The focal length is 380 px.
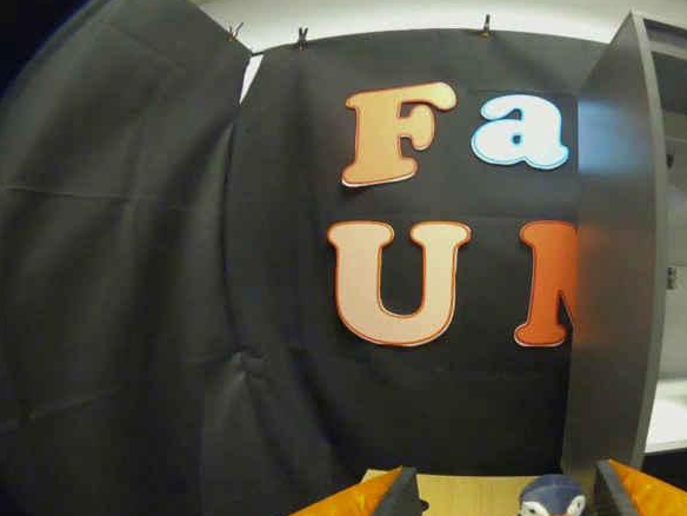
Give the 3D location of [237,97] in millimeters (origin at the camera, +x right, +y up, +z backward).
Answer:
(-371, 530, -1013)

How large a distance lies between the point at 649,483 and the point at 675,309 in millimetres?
614

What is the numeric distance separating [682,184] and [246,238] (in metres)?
0.980

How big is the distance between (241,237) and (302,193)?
0.194 m

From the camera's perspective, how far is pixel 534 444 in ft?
2.212

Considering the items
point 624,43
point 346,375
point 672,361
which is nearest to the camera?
point 624,43

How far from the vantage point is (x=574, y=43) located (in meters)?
0.781

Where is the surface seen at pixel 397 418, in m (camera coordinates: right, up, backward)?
(0.102, -0.424, -0.808)

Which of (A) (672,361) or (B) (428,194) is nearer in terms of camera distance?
(A) (672,361)

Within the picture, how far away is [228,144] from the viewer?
3.219 feet

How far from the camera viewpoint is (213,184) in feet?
3.069

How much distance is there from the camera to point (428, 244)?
0.802 metres

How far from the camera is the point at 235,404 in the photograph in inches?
33.04

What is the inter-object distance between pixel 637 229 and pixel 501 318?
1.487ft

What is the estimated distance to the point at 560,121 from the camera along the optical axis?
0.762 meters

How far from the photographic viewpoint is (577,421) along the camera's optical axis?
48.4 centimetres

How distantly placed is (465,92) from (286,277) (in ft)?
2.253

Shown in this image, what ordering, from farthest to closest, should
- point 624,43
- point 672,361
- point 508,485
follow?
point 508,485 → point 672,361 → point 624,43

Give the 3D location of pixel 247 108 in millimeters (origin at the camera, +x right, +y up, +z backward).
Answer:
(-321, 476, -1003)

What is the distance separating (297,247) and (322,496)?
76.4 cm

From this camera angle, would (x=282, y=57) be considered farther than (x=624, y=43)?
Yes

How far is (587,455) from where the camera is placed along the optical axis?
15.58 inches

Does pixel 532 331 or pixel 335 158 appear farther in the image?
pixel 335 158
